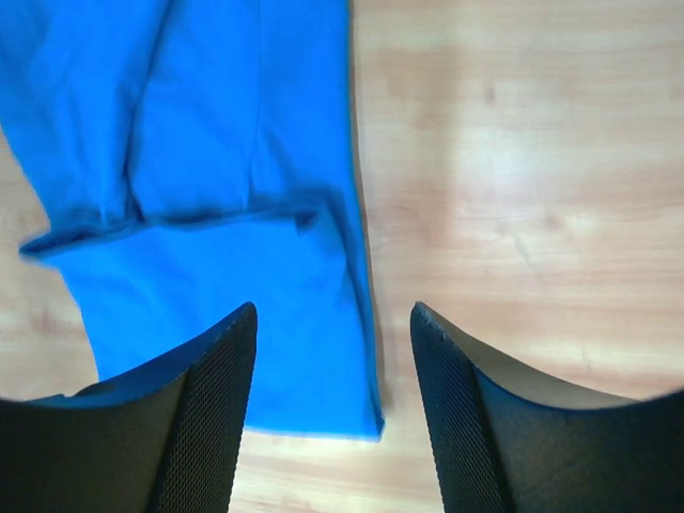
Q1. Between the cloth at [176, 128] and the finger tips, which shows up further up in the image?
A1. the cloth at [176, 128]

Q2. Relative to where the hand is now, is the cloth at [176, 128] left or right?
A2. left

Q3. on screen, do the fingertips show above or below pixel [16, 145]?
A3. below

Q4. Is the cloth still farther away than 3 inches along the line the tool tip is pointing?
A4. yes

